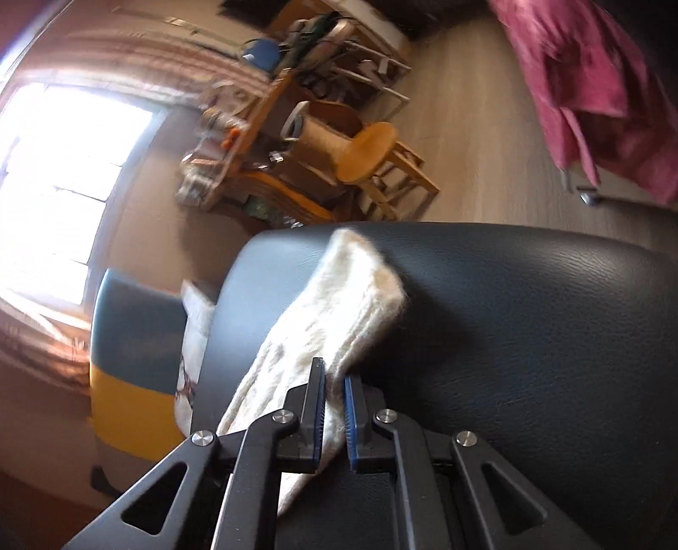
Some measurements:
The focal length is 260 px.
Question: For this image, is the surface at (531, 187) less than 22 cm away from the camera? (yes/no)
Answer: No

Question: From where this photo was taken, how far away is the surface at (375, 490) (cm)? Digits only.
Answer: 9.5

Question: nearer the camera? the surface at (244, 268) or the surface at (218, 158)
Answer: surface at (244, 268)

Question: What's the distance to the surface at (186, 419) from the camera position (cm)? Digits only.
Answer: 67.7

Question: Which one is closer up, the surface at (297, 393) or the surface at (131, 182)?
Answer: surface at (297, 393)

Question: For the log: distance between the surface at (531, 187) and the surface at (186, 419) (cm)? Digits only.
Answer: 125.0

